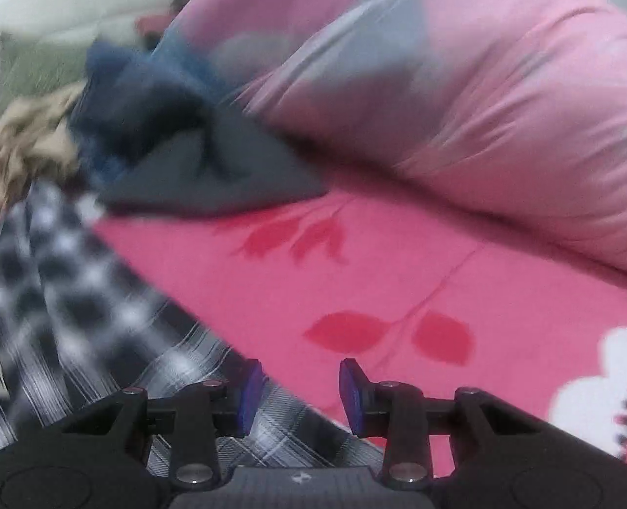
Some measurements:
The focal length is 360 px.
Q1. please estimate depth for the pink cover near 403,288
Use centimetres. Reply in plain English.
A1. Depth: 28.6 centimetres.

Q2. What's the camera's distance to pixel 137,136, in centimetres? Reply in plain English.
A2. About 40.0 centimetres from the camera.

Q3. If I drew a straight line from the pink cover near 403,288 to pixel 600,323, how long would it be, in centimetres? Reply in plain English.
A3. 19.5 centimetres or so.

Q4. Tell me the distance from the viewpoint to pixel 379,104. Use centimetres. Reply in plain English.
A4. Estimated at 31.2 centimetres.

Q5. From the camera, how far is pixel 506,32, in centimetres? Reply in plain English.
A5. Pixel 506,32 sits about 24.1 centimetres away.

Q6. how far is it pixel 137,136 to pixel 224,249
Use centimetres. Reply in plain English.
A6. ~21.8 centimetres

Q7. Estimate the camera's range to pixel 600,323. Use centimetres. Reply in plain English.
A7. Close to 25.1 centimetres.

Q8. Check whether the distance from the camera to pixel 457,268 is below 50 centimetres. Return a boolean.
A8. True

